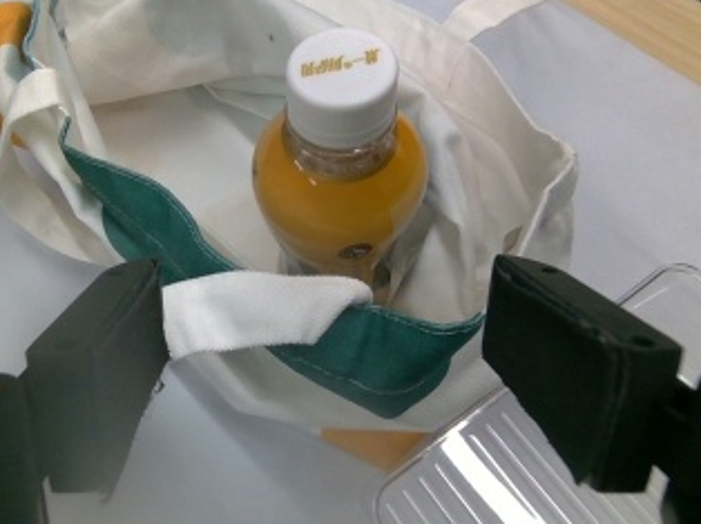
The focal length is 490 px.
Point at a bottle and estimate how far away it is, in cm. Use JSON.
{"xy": [338, 161], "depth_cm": 13.8}
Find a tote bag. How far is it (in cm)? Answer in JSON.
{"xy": [137, 92], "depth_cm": 29.2}
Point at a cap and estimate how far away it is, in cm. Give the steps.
Position in the image: (342, 61)
Opposite edges: (342, 30), (342, 148)
Size in pixels = 148 − 30 = 118 px
Actual size ≈ 3.1 cm
Distance from the camera = focal length × actual size / size in pixels = 490 × 3.1 / 118 = 12.9 cm
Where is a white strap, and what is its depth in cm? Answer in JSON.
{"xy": [467, 16], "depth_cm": 24.4}
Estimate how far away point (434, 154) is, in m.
0.201
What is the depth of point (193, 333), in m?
0.145
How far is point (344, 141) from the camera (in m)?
0.129
